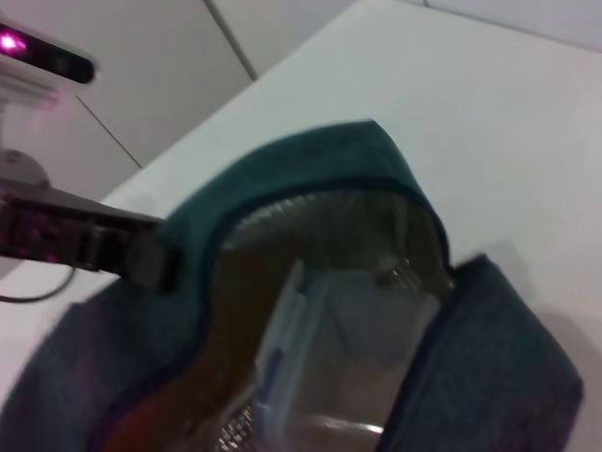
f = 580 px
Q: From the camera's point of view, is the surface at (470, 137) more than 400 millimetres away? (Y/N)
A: Y
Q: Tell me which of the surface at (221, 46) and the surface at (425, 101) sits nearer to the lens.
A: The surface at (425, 101)
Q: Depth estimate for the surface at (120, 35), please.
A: 1249 millimetres
